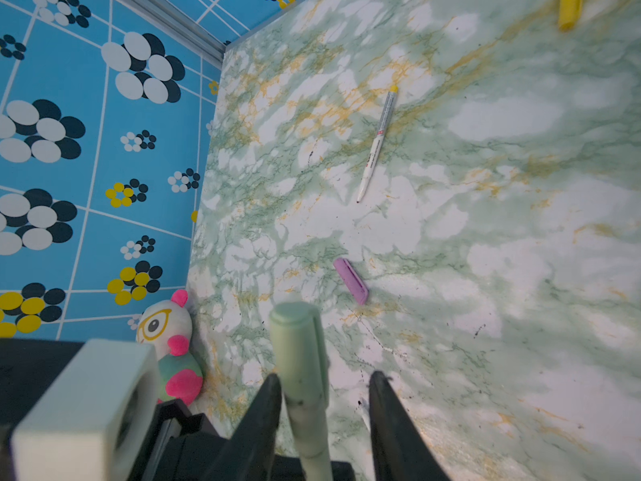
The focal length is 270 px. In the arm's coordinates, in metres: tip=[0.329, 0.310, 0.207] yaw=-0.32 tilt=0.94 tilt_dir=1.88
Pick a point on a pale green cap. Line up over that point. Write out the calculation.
Pale green cap: at (298, 346)
Where the gripper would land: (320, 386)
Error right in the image: about 0.012 m (as if seen from straight overhead; perspective puts the point's pixel left of the landing spot)
Error up in the image: about 0.015 m
Image right, in the arm's axes = (cos(yaw), sin(yaw)) = (cos(-0.32), sin(-0.32)) = (0.949, -0.315)
Image up, in the arm's axes = (-sin(yaw), cos(yaw)) = (0.315, 0.949)
Move = error right * image right + error up * image up = 0.012 * (0.949, -0.315) + 0.015 * (0.315, 0.949) = (0.016, 0.010) m
New position = tip + move = (0.329, 0.310) + (0.016, 0.010) = (0.345, 0.320) m
Distance to move = sqrt(0.016^2 + 0.010^2) = 0.019 m
Lined up before moving (within 0.02 m)? 0.019 < 0.02, so yes
